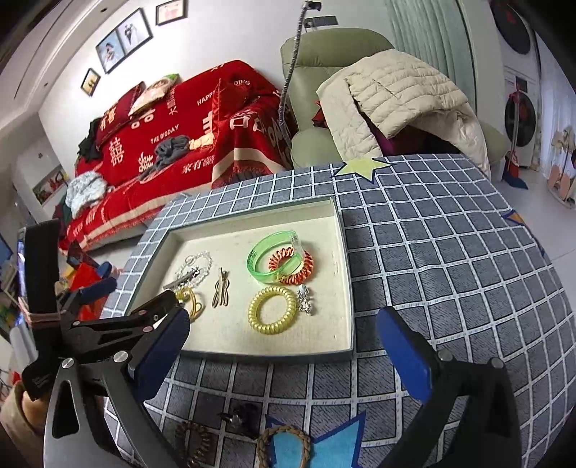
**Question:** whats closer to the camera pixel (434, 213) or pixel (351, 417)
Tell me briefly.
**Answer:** Checking pixel (434, 213) against pixel (351, 417), the one with less depth is pixel (351, 417).

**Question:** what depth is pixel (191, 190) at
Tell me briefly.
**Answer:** The distance between the lens and pixel (191, 190) is 41.7 inches.

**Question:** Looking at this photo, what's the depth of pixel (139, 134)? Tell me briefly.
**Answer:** Pixel (139, 134) is at a depth of 55.9 inches.

